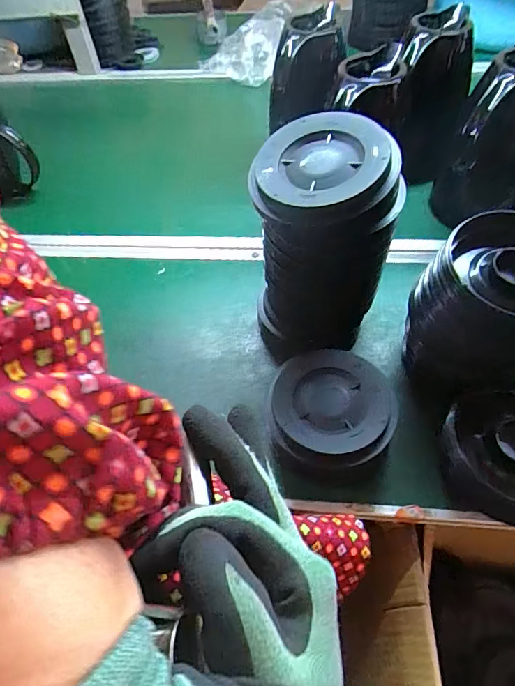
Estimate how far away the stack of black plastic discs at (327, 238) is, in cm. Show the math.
Edge pixels: (320, 113), (339, 349)
Actual span ≈ 24.0 cm
Apparent span = √((339 - 320)² + (349 - 113)²) = 237 px
Focal length ≈ 440 px
Distance from the camera = focal length × actual span / apparent span = 440 × 24.0 / 237 = 44.6 cm
